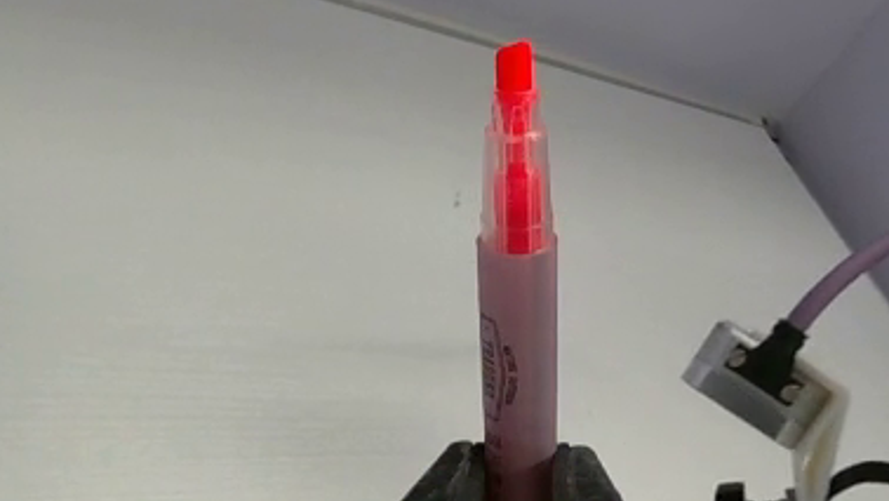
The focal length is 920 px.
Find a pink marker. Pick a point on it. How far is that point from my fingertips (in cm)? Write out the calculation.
Where the fingertips would meet: at (520, 462), depth ≈ 14.9 cm
Pink marker: at (516, 243), depth ≈ 12.0 cm
Forward = object depth − fingertip depth = 12.0 − 14.9 = -2.9 cm
Right of the fingertips ≈ 0.1 cm
Down from the fingertips ≈ -3.2 cm
Straight-line distance = √(forward² + right² + down²) = √((-2.9)² + 0.1² + (-3.2)²) = 4.3 cm
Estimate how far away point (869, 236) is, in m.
0.928
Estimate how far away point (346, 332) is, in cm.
44.5
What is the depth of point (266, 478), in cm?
37.0
